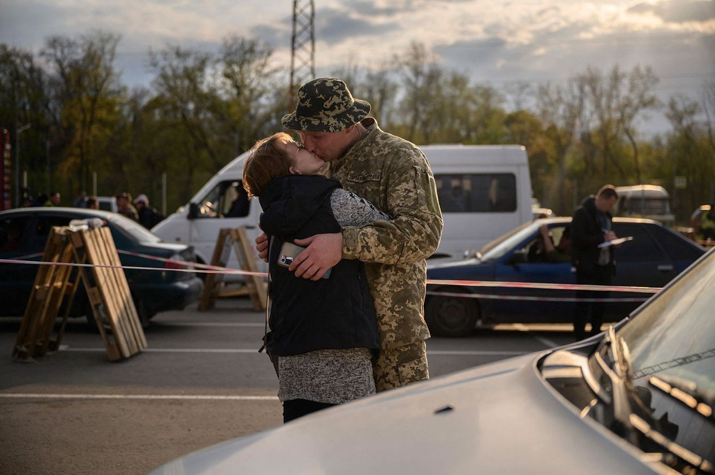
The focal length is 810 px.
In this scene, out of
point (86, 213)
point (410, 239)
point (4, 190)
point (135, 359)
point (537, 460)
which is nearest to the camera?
point (537, 460)

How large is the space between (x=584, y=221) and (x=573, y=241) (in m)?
0.28

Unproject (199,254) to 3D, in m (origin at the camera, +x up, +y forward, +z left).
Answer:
(-0.30, 14.52, 2.82)

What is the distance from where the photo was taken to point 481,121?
207 feet

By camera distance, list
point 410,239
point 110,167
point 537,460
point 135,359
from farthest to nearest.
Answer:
point 110,167 → point 135,359 → point 410,239 → point 537,460

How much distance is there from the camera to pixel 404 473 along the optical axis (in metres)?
1.65

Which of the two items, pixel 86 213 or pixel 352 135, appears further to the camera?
pixel 86 213

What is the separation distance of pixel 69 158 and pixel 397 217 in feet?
166

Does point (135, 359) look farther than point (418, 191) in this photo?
Yes

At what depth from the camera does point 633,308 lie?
9.83 metres

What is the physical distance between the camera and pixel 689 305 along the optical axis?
225cm

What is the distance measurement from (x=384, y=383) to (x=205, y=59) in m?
50.4

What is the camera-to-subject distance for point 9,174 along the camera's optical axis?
61.8 ft

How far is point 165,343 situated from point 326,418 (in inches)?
303

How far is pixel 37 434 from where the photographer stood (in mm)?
5492

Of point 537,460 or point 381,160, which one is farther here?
point 381,160

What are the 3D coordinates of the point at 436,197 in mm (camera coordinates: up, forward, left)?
(152, 3100, -300)

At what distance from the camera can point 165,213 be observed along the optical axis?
1315 inches

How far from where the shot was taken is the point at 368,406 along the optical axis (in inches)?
85.7

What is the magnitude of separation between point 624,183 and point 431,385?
38.4 m

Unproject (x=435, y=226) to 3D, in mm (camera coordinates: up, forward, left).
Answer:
(39, 2932, -281)

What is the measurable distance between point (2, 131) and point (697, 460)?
19.9 meters

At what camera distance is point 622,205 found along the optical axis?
35.0 meters
